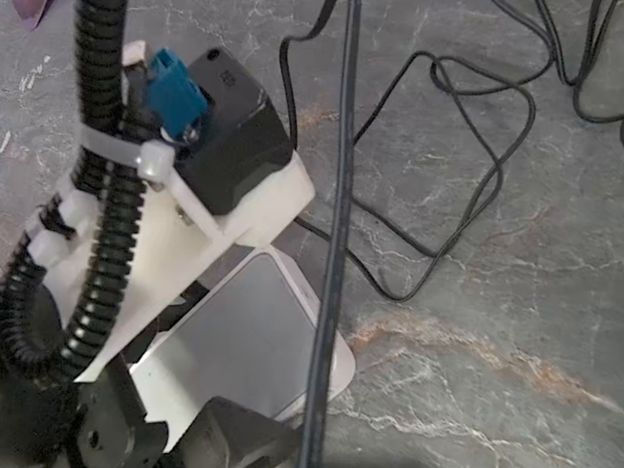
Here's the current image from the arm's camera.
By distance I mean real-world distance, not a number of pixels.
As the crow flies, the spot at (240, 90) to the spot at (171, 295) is 5.7 cm.
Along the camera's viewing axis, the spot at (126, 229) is 12.1 cm out.
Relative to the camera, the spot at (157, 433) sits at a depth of 14.6 cm.
